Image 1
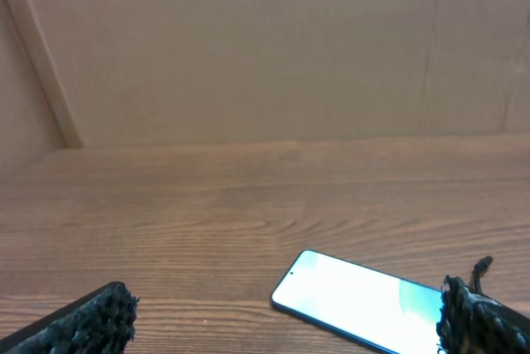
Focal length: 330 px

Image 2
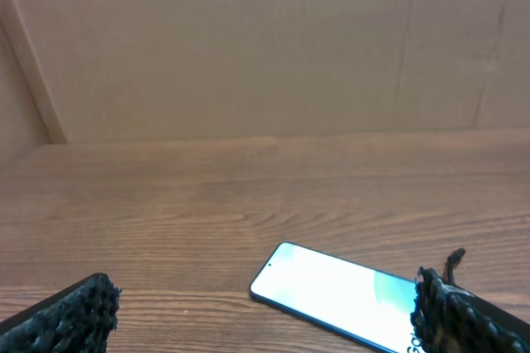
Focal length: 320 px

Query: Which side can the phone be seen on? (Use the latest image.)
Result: Right.
